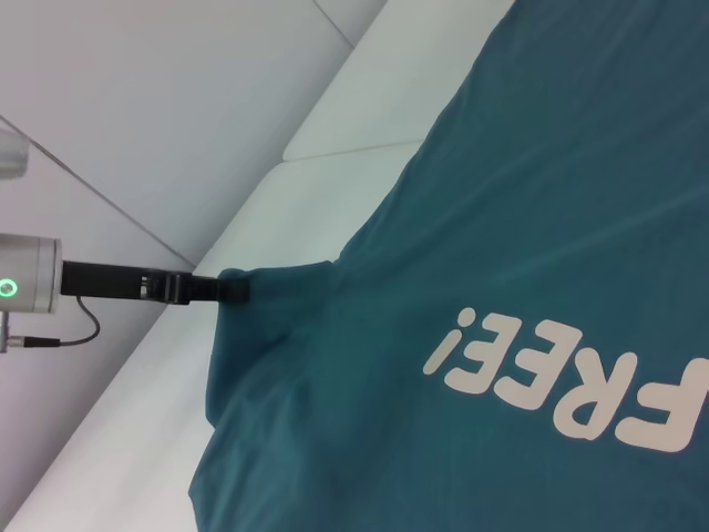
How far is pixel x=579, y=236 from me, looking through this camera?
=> 40.1 cm.
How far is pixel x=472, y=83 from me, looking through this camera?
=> 62.2 cm.
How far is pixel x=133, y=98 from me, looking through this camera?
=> 82.8 cm.
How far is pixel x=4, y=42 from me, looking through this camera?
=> 74.1 cm.
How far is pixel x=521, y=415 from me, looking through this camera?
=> 34.9 cm.
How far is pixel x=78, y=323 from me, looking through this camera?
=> 83.1 cm.
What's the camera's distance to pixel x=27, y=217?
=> 78.3 cm.
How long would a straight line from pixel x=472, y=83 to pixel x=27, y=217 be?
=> 52.7 cm.
